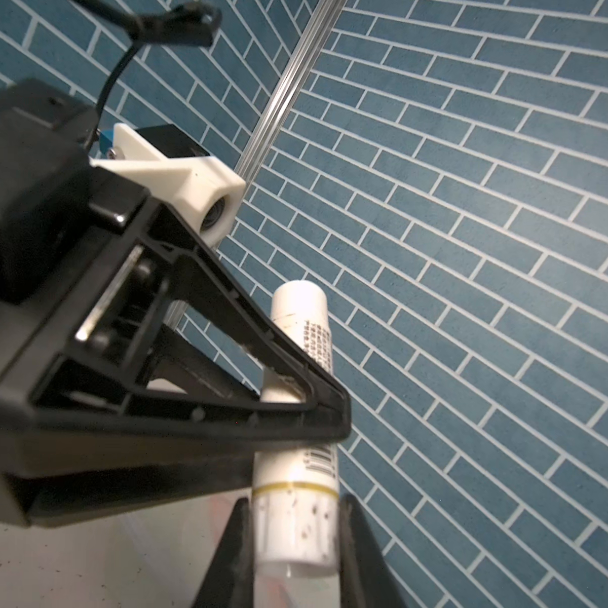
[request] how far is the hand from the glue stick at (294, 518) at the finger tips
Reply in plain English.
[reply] Right now, the glue stick at (294, 518) is 12 millimeters from the gripper tips.
